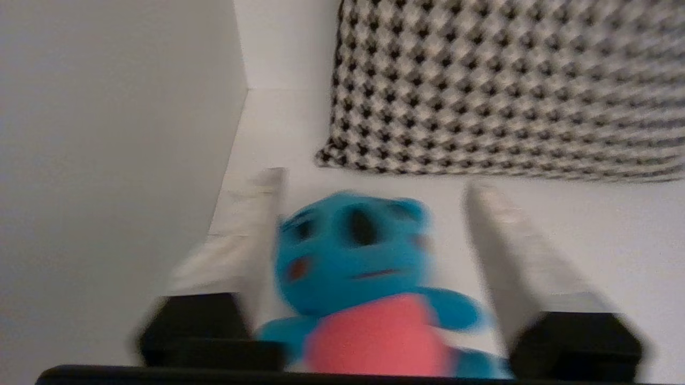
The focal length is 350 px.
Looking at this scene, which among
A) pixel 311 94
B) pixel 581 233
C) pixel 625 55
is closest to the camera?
pixel 625 55

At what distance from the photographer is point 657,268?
32.7 centimetres

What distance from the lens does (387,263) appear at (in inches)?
8.53

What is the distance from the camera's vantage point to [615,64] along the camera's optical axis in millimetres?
303

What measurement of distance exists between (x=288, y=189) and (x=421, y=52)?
19.1 cm

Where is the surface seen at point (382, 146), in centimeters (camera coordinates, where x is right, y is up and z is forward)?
(4.4, 5.6, 38.4)

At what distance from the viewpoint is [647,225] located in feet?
1.19

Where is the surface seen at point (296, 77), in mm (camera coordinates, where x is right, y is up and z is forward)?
(-65, 168, 490)

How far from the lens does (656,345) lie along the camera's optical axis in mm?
275

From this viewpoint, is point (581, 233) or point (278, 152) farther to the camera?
point (278, 152)

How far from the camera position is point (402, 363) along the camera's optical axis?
0.635ft

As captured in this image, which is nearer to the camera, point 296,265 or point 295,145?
point 296,265

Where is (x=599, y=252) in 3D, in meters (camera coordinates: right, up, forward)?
(0.249, -0.054, 0.336)

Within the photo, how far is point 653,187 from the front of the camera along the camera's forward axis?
15.82 inches

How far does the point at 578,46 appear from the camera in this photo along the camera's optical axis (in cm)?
29.6

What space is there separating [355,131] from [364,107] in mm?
29

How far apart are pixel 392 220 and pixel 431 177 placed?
0.588 ft

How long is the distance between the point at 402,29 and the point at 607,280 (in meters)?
0.30

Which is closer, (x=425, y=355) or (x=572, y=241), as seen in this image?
(x=425, y=355)

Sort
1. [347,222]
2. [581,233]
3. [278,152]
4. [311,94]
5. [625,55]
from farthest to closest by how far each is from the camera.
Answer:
[311,94]
[278,152]
[581,233]
[625,55]
[347,222]

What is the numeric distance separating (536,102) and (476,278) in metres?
0.18

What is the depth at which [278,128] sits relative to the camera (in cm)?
45.0

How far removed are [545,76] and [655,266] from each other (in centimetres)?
20.9
